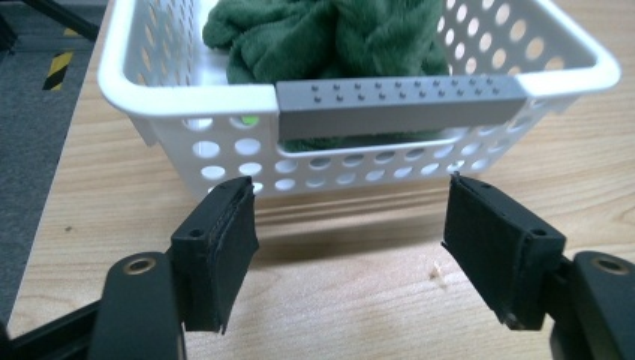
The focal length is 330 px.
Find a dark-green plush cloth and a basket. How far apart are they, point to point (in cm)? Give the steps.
Dark-green plush cloth: at (292, 39), depth ≈ 14.8 cm
Basket: at (527, 62), depth ≈ 14.9 cm
Gap across the image ≈ 10.9 cm
Depth gap = 14.9 − 14.8 = 0.1 cm
Distance = √(gap across the image² + depth gap²) = √(10.9² + 0.1²) = 10.9 cm
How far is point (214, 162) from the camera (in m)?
0.122
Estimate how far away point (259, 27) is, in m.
0.173
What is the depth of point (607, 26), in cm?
29.6
